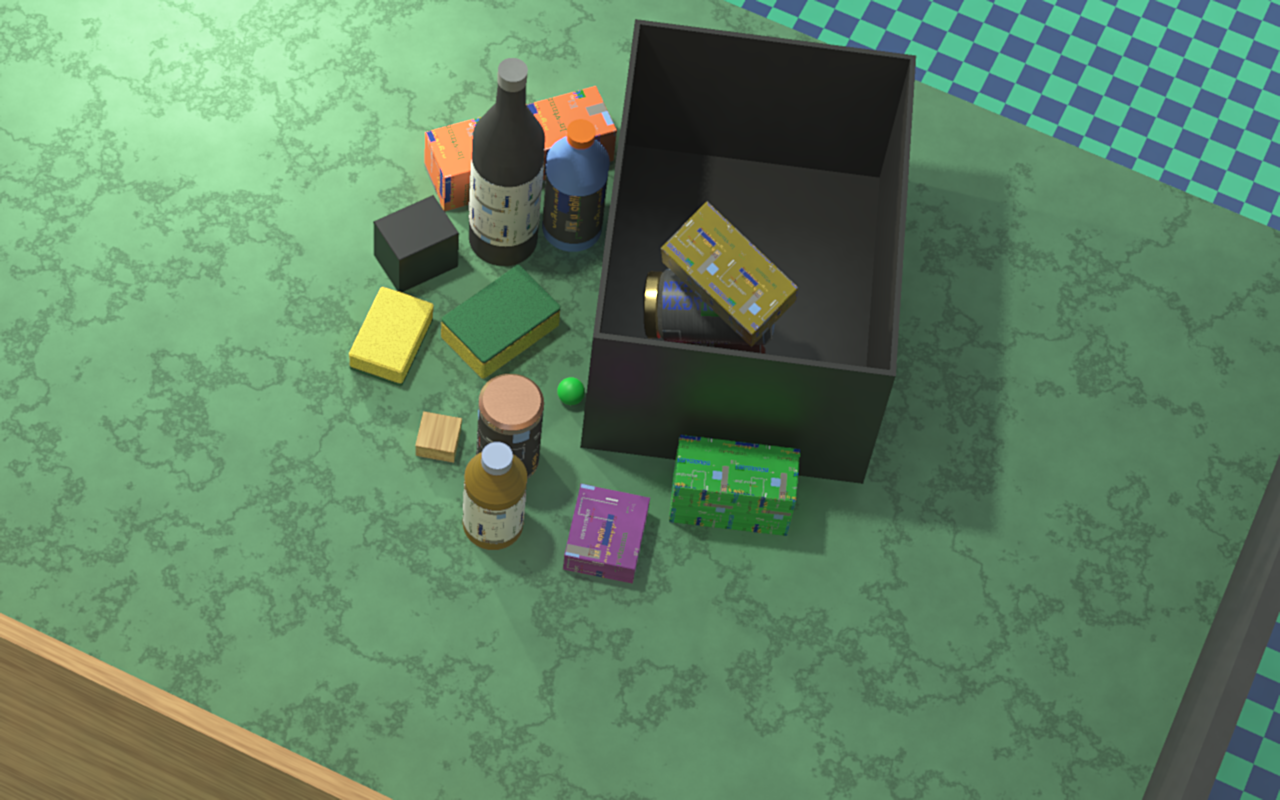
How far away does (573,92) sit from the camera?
3.022 metres

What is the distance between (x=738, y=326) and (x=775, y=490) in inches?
6.74

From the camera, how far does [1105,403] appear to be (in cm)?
294.5

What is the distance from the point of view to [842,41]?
3.934m

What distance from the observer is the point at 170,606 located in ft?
8.989

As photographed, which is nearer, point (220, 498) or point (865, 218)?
point (220, 498)

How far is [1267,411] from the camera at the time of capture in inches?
116.37

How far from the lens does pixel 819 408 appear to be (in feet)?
9.024

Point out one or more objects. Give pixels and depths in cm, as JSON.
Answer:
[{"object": "bottle", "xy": [506, 173], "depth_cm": 282.7}, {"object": "box", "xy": [734, 485], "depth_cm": 277.1}]

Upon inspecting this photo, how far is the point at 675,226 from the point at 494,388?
1.207ft

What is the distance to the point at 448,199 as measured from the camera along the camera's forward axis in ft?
9.808

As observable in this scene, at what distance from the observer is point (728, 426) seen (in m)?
2.799

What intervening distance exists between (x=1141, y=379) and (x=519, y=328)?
677 mm

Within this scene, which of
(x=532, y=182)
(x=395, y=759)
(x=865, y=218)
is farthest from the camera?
(x=865, y=218)

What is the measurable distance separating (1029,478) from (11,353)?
3.548ft

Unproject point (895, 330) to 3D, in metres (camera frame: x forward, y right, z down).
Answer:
(2.710, 0.253, -0.069)

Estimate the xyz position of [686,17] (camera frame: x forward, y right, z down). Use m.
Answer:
(3.171, 0.054, -0.444)

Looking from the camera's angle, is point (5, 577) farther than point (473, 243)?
No
